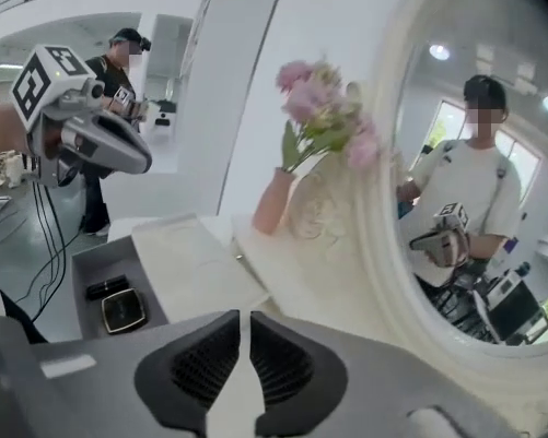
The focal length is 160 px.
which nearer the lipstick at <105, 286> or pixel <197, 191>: lipstick at <105, 286>
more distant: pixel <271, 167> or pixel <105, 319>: pixel <271, 167>
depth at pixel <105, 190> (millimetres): 527
